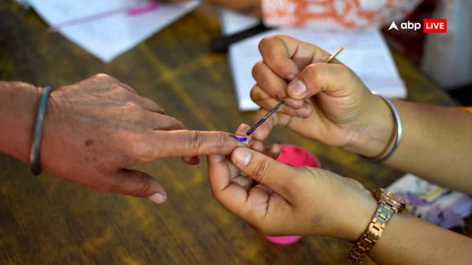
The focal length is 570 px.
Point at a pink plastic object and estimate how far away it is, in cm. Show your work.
Pixel: (294, 161)
Edges: (283, 244), (298, 147)
Span in the image = √((298 - 283)² + (244 - 147)²) = 98 px
Actual span ≈ 9.1 cm
Distance from the camera = focal length · actual span / span in the image = 570 · 9.1 / 98 = 52.9 cm
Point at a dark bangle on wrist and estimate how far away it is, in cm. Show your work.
Pixel: (39, 131)
Edges: (33, 174), (45, 86)
Span in the image = √((45 - 33)² + (174 - 86)²) = 89 px
Actual span ≈ 6.2 cm
Distance from the camera = focal length · actual span / span in the image = 570 · 6.2 / 89 = 39.7 cm
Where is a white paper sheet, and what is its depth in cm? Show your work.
Pixel: (353, 56)
Edges: (229, 53), (393, 62)
Span in the image = √((393 - 229)² + (62 - 53)²) = 164 px
Actual span ≈ 18.5 cm
Distance from the camera = focal length · actual span / span in the image = 570 · 18.5 / 164 = 64.3 cm
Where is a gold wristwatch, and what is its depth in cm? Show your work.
Pixel: (377, 222)
Edges: (355, 260), (394, 193)
Span in the image = √((394 - 355)² + (260 - 193)²) = 78 px
Actual span ≈ 6.2 cm
Distance from the camera = focal length · actual span / span in the image = 570 · 6.2 / 78 = 45.3 cm
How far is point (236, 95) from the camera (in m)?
0.609
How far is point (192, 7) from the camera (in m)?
0.718
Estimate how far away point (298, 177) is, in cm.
43.8
